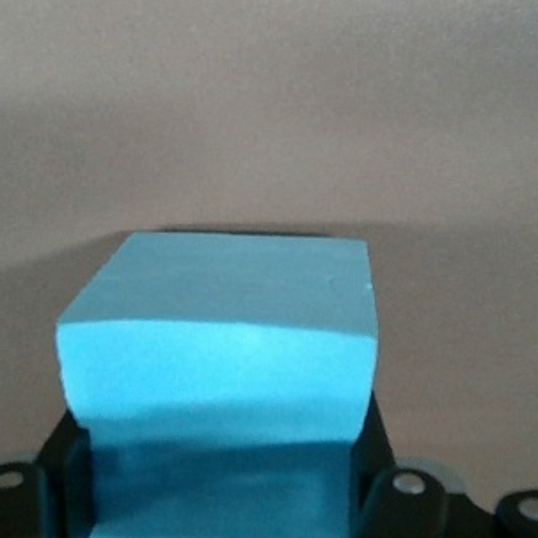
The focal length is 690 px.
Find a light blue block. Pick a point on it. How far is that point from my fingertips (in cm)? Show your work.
Where the fingertips would meet: at (226, 441), depth ≈ 16.4 cm
Light blue block: at (219, 350), depth ≈ 12.7 cm
Forward = object depth - fingertip depth = 12.7 - 16.4 = -3.7 cm
Right of the fingertips ≈ 0.1 cm
Down from the fingertips ≈ -3.1 cm
Distance = √(forward² + right² + down²) = √((-3.7)² + 0.1² + (-3.1)²) = 4.8 cm
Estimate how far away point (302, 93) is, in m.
0.186
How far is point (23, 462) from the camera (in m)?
0.119
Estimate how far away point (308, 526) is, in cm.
13.2
